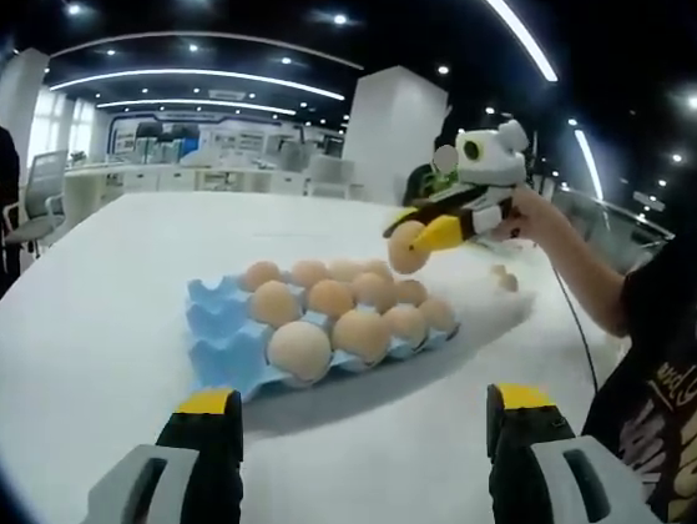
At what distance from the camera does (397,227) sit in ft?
0.867

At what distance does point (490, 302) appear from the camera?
0.386 m

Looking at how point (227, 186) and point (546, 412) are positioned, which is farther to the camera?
point (227, 186)

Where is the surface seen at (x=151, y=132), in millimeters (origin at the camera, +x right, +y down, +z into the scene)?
(-4039, -2641, 3792)

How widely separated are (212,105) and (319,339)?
5793mm

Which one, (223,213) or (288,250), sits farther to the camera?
(223,213)

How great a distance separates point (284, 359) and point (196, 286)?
13.5 cm

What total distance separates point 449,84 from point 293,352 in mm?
4591

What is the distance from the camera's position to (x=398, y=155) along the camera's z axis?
338.6 cm

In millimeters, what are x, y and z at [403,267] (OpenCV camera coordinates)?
(55, 6, 261)

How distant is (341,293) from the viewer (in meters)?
0.218

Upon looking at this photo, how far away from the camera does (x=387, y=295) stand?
0.793 feet

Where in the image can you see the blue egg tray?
[218, 338]

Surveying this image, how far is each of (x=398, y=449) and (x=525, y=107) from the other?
182.71 inches

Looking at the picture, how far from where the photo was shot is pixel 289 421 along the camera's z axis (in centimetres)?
14.6

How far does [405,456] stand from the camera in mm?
131

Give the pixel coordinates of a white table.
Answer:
(87,326)

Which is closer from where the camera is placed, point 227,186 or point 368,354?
point 368,354

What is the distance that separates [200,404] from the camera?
0.080 m
